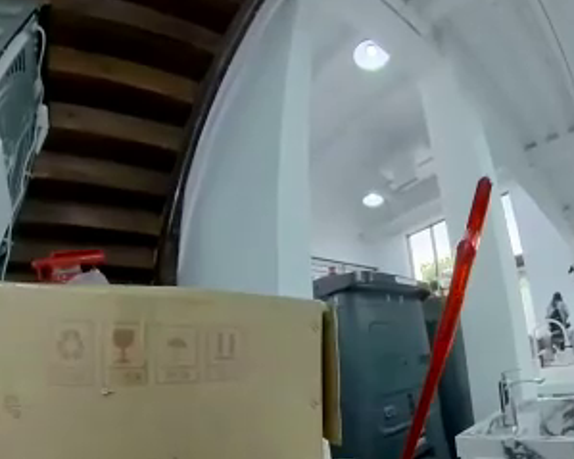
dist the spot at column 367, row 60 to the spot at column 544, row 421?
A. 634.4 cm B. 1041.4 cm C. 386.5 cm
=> C
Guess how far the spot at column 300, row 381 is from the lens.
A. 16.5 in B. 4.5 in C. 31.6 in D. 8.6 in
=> A
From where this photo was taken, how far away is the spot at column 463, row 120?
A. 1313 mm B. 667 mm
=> A
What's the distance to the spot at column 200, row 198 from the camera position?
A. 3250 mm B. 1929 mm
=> B
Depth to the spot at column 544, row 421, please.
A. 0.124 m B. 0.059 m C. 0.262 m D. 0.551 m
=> D
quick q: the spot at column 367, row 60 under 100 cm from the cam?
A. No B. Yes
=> A
